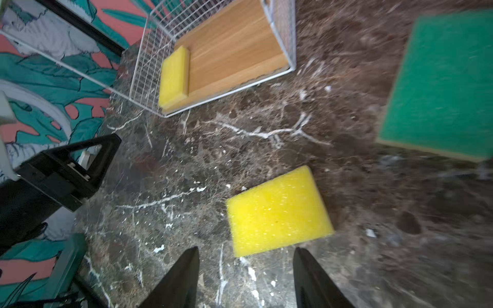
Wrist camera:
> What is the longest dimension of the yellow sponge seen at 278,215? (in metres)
0.113 m
